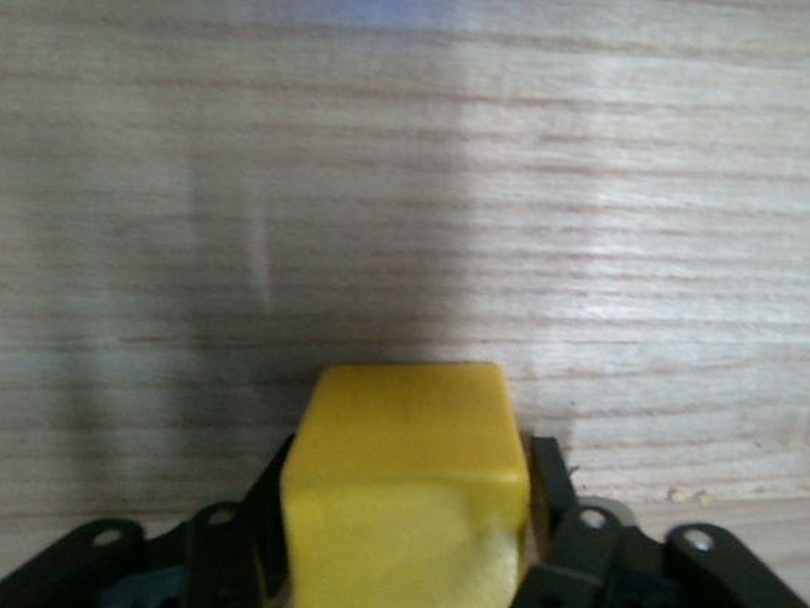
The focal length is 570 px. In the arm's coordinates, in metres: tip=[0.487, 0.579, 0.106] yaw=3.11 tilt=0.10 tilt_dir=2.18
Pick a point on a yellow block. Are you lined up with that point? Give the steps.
Yellow block: at (407, 484)
Spot straight below the gripper: (426, 465)
Gap right in the picture ≈ -0.003 m
Gap up in the picture ≈ 0.026 m (measured in the arm's xy plane; from this camera angle, the point appears below the landing spot)
Picture right, in the arm's axes = (cos(yaw), sin(yaw)) = (cos(3.11), sin(3.11)) = (-1.000, 0.032)
Picture up, in the arm's axes = (-sin(yaw), cos(yaw)) = (-0.032, -1.000)
Move = gap right × picture right + gap up × picture up = -0.003 × (-1.000, 0.032) + 0.026 × (-0.032, -1.000) = (0.002, -0.026) m
Target = tip + move = (0.487, 0.579) + (0.002, -0.026) = (0.489, 0.553) m
Length of the move = √(0.002² + (-0.026)²) = 0.026 m
Lined up (within 0.02 m)? 0.026 ≥ 0.02, so no
